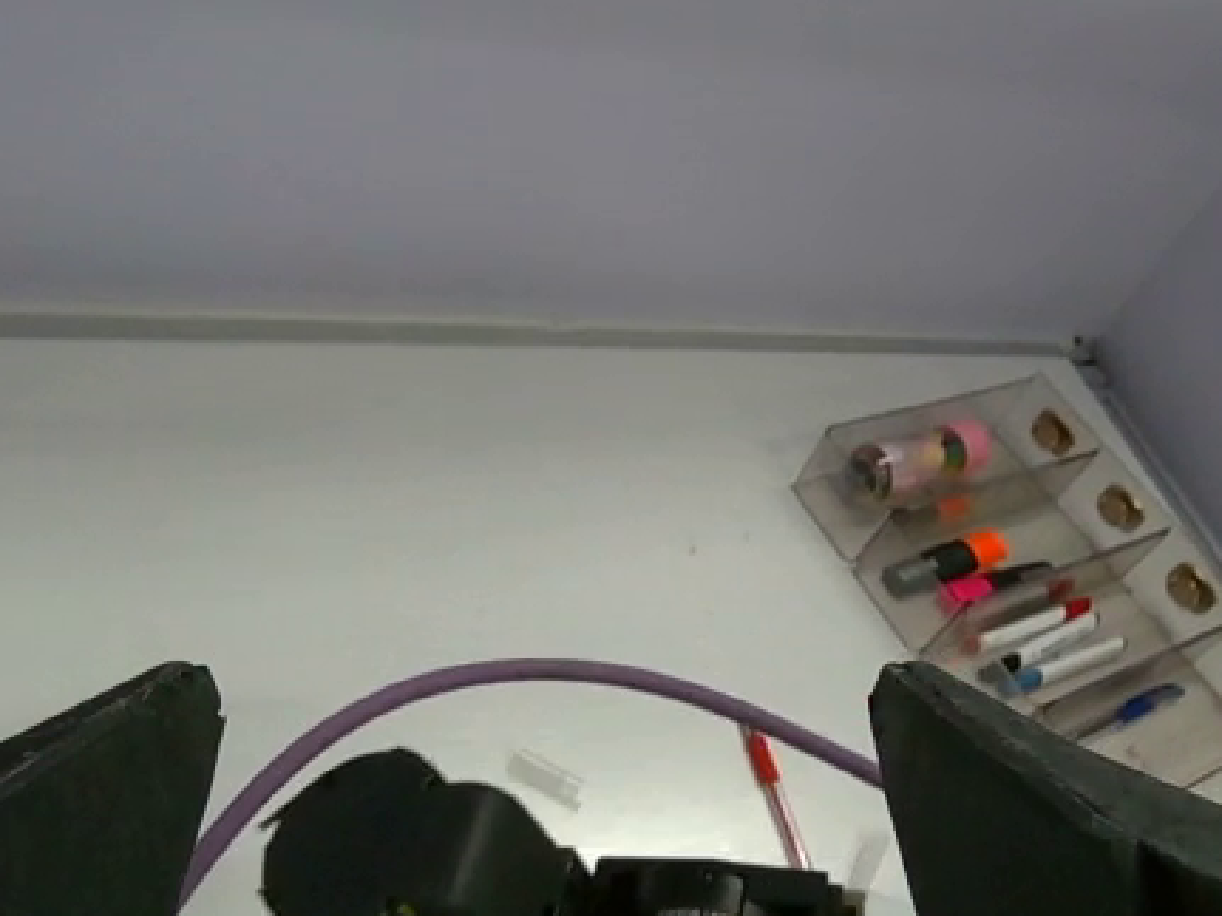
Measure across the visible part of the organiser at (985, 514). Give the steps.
Physical span ≈ 32.5 cm
Edges: (892, 414), (1212, 771)
Span in pixels = √((1212 − 892)² + (771 − 414)²) = 479 px
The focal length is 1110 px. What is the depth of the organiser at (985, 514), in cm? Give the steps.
Depth = focal length × physical span / span in pixels = 1110 × 32.5 / 479 = 75.3 cm
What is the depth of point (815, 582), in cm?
75.0
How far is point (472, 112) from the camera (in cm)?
69.4
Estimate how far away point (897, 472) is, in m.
0.775
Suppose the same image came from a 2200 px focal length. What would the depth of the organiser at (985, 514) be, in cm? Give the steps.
Depth = focal length × physical span / span in pixels = 2200 × 32.5 / 479 = 149.3 cm
